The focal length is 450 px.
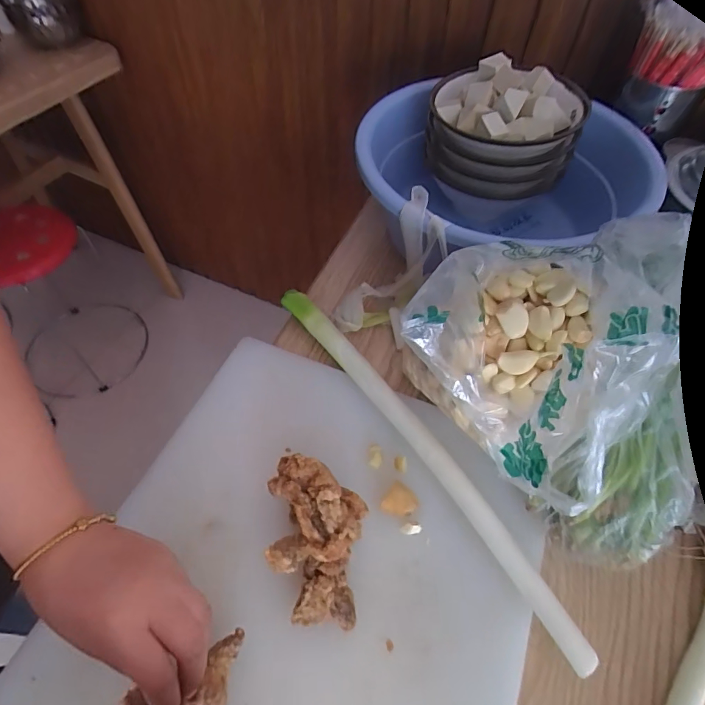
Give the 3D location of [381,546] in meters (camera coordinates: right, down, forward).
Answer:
(0.024, 0.164, 0.381)

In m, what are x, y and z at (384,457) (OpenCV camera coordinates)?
(0.030, 0.098, 0.423)

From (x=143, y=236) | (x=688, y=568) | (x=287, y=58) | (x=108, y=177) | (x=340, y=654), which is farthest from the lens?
(x=143, y=236)

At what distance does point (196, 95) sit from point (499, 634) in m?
1.13

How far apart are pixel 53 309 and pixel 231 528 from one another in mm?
1345

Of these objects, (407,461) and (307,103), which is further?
(307,103)

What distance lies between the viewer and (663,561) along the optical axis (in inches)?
14.98

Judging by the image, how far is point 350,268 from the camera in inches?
24.14

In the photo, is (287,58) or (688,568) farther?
(287,58)

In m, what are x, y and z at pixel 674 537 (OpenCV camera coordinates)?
(0.276, 0.159, 0.385)

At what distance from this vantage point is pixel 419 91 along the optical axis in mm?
635

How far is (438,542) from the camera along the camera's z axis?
15.02 inches

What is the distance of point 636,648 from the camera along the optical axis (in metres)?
0.34

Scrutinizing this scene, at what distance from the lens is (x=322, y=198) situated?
1278mm

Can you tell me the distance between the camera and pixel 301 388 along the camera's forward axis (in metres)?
0.47

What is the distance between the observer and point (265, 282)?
157.4 centimetres

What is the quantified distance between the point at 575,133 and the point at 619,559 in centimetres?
46.0

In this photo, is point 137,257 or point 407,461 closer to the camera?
point 407,461

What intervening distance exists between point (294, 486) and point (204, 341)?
1.21 m

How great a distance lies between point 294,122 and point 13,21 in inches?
21.53

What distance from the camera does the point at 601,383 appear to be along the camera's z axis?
0.931 ft

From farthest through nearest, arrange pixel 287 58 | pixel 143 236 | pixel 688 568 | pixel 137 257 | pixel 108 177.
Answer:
1. pixel 137 257
2. pixel 143 236
3. pixel 108 177
4. pixel 287 58
5. pixel 688 568

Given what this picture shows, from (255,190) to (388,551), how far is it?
3.743ft
